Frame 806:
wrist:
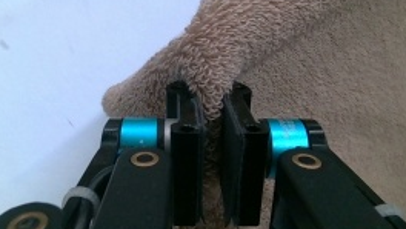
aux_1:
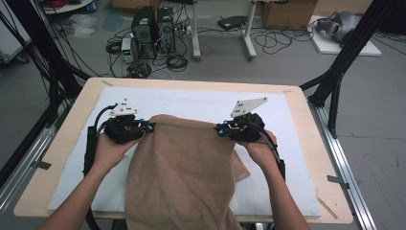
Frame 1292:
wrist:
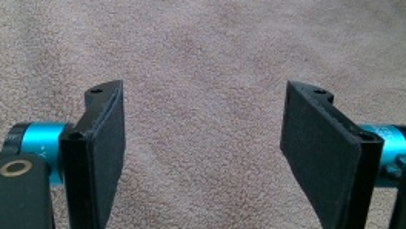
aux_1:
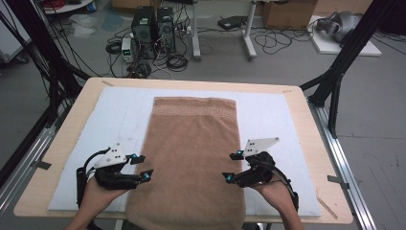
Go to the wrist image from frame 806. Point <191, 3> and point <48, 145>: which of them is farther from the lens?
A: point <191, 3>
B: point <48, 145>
A: point <191, 3>
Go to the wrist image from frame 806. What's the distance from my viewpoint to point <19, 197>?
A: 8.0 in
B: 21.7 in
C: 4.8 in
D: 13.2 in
A: 8.0 in
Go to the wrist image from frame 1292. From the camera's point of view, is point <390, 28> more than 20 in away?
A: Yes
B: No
B: No
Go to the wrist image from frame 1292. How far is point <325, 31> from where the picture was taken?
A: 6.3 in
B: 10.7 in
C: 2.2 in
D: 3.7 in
B: 10.7 in
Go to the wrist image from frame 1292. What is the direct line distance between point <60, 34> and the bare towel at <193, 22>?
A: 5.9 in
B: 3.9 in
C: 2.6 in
B: 3.9 in
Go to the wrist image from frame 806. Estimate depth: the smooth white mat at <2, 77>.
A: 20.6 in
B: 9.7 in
B: 9.7 in
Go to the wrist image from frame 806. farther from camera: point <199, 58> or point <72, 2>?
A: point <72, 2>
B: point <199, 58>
A: point <72, 2>
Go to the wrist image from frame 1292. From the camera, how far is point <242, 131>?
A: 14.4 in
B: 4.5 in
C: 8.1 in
C: 8.1 in
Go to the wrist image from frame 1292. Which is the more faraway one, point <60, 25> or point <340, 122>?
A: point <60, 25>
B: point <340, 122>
A: point <60, 25>
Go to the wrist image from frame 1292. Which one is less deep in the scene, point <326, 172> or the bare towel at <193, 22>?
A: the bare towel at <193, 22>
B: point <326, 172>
B: point <326, 172>
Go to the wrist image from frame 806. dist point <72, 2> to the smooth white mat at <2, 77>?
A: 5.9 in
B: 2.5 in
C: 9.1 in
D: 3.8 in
D: 3.8 in
